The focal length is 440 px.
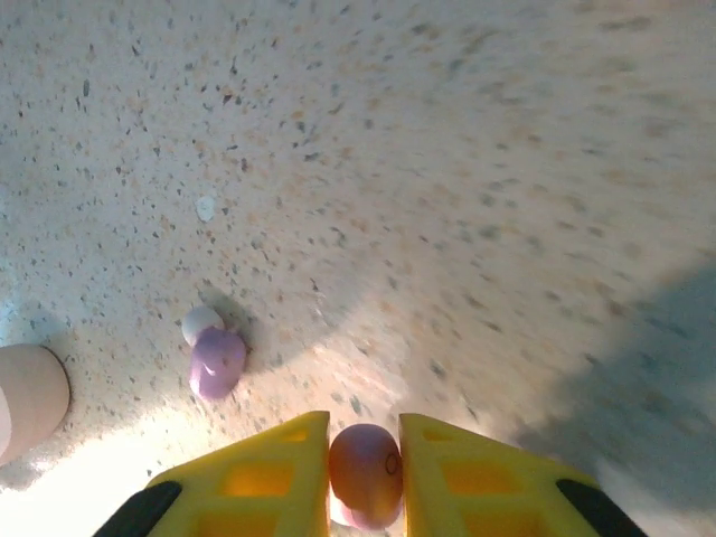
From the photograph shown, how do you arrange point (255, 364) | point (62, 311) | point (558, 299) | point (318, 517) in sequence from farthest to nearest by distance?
1. point (62, 311)
2. point (255, 364)
3. point (558, 299)
4. point (318, 517)

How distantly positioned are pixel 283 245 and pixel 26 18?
0.430 feet

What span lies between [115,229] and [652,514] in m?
0.171

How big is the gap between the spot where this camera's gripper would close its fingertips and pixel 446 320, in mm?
32

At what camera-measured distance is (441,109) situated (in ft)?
0.313

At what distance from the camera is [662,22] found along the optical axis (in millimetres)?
76

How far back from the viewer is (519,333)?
96 millimetres

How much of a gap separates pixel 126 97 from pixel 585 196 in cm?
13.6

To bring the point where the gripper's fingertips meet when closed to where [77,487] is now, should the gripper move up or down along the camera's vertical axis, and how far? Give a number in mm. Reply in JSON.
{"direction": "down", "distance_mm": 60}

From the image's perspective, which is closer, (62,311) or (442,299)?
(442,299)

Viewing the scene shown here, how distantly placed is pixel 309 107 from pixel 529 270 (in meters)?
0.066

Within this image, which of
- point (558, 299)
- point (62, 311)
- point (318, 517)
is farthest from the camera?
point (62, 311)

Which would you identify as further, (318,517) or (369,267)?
(369,267)

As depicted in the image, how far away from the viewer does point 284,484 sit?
72 millimetres

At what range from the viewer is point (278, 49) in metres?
0.111

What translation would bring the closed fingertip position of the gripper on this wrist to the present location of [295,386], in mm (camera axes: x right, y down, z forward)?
(-20, -2, 34)

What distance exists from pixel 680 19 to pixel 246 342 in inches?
4.91

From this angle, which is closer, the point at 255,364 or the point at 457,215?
the point at 457,215

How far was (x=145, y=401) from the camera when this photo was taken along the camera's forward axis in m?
0.160

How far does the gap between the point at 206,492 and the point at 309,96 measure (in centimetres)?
9.0

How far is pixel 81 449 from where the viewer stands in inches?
7.30

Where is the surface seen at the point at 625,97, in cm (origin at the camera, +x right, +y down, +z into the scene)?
(4.9, -3.2, 8.0)

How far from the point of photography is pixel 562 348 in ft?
0.305

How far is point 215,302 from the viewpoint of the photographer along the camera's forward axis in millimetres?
136

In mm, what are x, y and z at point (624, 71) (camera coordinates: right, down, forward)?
(49, -37, 80)

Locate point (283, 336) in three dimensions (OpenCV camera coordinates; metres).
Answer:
(-0.022, 0.018, 0.126)

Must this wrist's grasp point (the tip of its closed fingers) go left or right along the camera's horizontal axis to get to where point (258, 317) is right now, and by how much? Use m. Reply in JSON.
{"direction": "left", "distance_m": 0.031}
